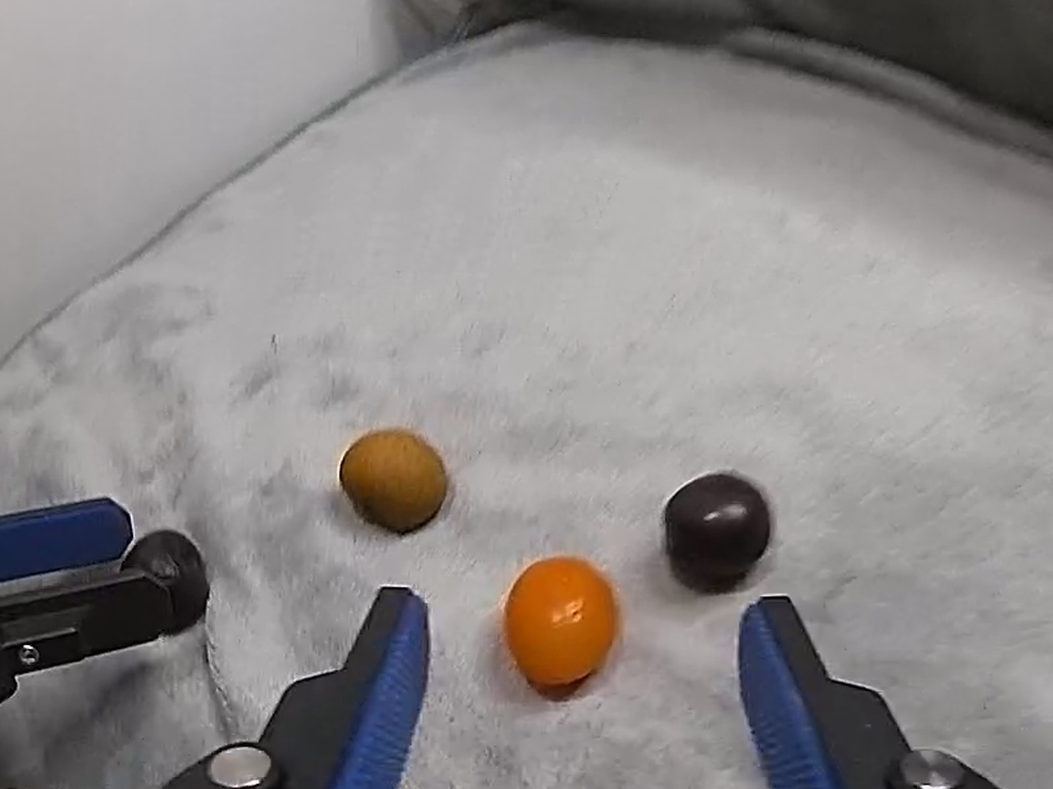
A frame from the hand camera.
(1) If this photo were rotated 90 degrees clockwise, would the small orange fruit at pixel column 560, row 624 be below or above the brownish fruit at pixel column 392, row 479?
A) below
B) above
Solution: A
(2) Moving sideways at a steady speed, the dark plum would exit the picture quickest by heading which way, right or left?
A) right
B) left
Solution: B
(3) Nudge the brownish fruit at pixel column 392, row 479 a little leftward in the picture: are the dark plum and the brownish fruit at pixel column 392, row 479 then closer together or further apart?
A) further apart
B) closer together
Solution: B
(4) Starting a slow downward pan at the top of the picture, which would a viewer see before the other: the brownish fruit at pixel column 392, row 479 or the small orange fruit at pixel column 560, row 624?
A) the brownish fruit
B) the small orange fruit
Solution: A
